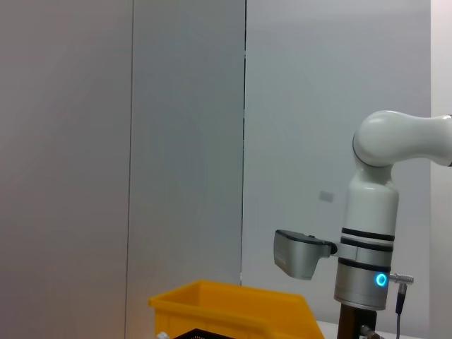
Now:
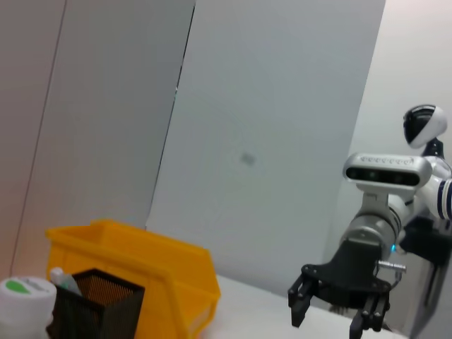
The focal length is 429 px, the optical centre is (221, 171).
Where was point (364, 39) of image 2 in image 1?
[418, 56]
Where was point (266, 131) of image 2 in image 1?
[338, 165]
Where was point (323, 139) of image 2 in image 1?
[400, 162]
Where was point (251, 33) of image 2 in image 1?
[303, 77]
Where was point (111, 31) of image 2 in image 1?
[175, 108]
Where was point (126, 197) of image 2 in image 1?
[215, 255]
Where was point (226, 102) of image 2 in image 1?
[292, 146]
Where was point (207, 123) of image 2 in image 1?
[279, 169]
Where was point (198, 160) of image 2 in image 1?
[277, 207]
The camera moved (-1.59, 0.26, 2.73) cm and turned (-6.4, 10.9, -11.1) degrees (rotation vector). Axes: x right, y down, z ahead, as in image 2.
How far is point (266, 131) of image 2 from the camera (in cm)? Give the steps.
In image 1: (338, 165)
Lens distortion: small
With the camera's turn undone = (338, 165) rotated by (6.4, -10.9, 11.1) degrees = (258, 132)
Parallax in x = 258 − 266 = -8 px, too small to triangulate
Depth by eye ≈ 93.2 cm
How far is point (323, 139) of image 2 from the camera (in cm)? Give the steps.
In image 1: (400, 162)
Lens distortion: small
With the camera's turn undone = (400, 162) rotated by (6.4, -10.9, 11.1) degrees = (314, 141)
Parallax in x = 314 − 323 = -9 px, too small to triangulate
Depth by eye ≈ 90.9 cm
